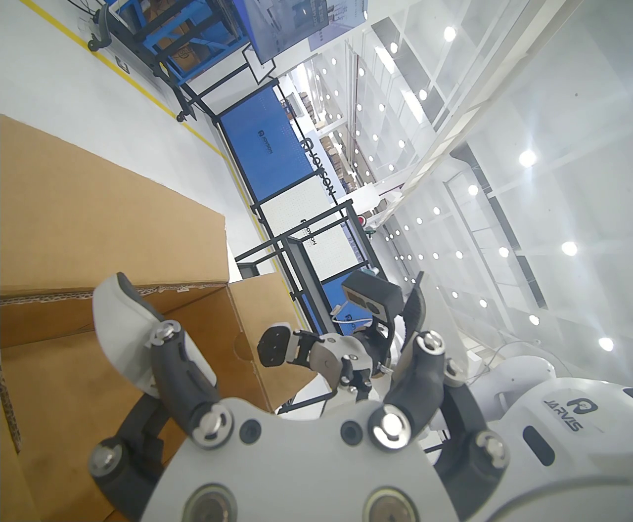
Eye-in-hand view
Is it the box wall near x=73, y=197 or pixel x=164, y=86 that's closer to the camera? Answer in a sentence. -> The box wall near x=73, y=197 is the nearer one.
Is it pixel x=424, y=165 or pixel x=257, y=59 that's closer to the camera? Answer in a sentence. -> Pixel x=257, y=59 is the nearer one.
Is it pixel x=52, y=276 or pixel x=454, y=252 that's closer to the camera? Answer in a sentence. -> Pixel x=52, y=276 is the nearer one.
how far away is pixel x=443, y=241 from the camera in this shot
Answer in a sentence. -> I'd say 19.1 feet.
